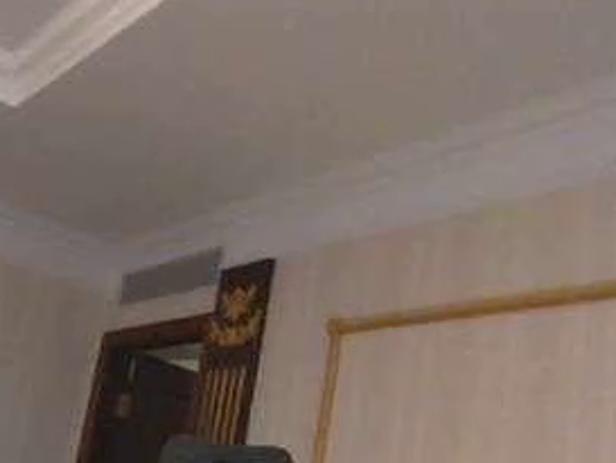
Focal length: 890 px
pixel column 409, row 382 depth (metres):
2.526
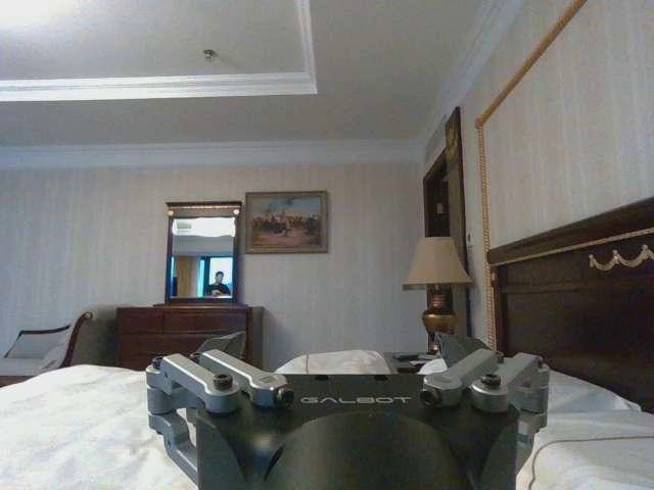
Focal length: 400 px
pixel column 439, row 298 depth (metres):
2.461
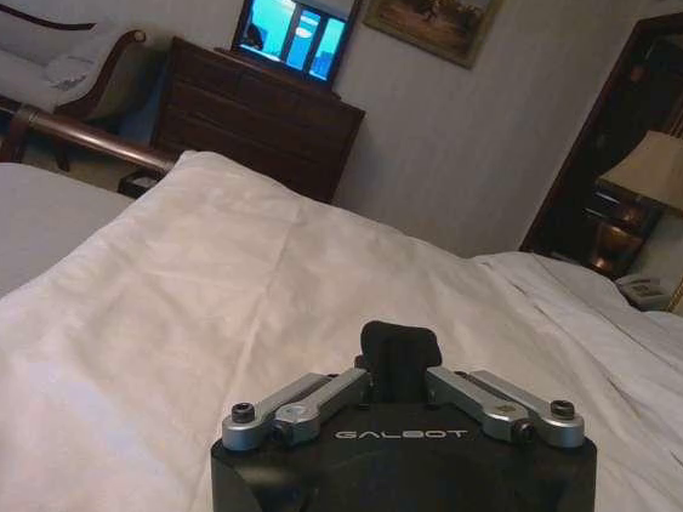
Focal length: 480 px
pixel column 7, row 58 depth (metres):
2.744
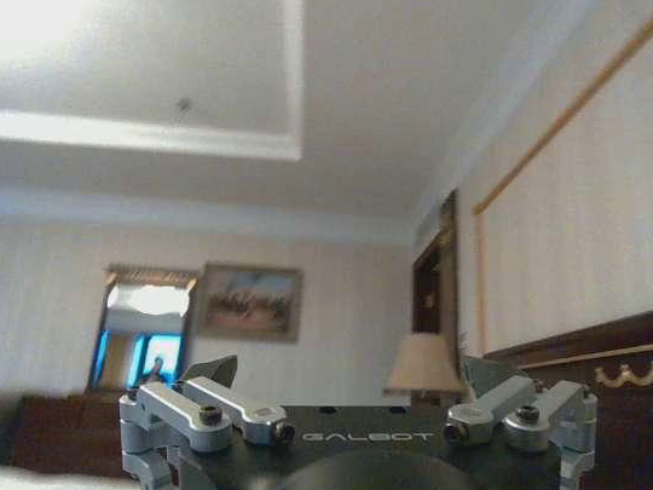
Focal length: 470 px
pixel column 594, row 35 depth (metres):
1.556
